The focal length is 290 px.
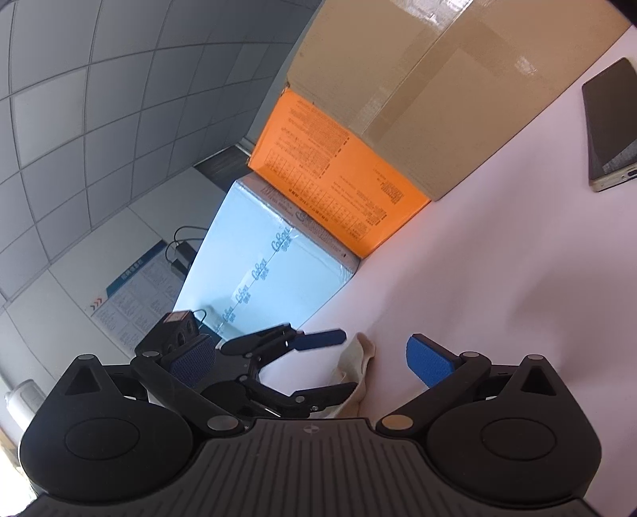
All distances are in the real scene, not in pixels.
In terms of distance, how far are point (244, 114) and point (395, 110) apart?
4236 millimetres

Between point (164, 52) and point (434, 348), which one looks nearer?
point (434, 348)

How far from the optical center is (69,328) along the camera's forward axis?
6.462 ft

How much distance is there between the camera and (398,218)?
46.2 cm

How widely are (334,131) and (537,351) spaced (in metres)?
0.404

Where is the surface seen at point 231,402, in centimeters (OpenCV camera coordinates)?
(-6.3, 11.1, 21.7)

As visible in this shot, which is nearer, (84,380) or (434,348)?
(84,380)

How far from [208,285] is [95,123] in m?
2.083

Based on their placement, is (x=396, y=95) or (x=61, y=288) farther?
(x=61, y=288)

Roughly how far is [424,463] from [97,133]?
2.658 meters

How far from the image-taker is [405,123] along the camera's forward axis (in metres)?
0.329

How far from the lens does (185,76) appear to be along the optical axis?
7.292ft

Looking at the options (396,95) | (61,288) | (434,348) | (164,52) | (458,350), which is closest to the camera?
(434,348)

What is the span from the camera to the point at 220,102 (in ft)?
10.251

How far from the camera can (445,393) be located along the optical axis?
0.067 meters

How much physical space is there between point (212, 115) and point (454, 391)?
151.78 inches

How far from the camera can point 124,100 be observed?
176.7 centimetres

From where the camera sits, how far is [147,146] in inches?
100.00

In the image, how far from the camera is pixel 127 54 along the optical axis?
141.4 cm

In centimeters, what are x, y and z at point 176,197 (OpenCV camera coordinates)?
(-164.0, -84.4, 335.4)

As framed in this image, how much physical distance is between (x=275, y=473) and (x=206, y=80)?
132.26 inches

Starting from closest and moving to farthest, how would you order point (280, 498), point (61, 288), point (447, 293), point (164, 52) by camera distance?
point (280, 498) → point (447, 293) → point (164, 52) → point (61, 288)

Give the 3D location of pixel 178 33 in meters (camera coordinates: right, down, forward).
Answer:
(-1.049, -1.871, 1.667)
